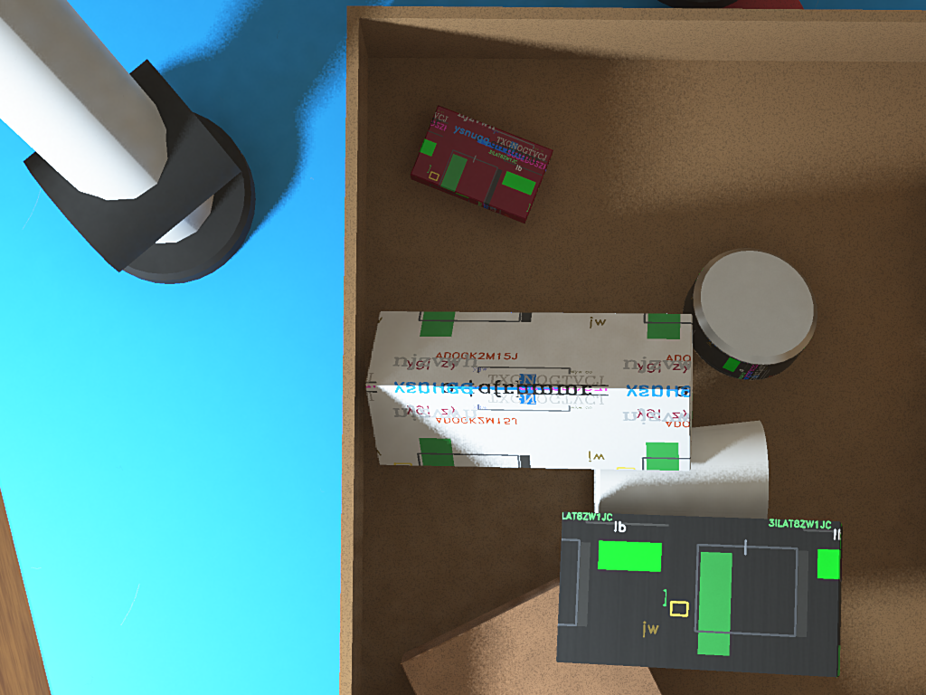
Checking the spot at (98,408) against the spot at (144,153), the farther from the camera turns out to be the spot at (98,408).
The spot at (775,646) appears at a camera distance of 114.5cm.
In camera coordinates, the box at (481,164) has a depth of 127.2cm.
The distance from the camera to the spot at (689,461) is 119.7cm.
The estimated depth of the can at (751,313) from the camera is 123.9cm.
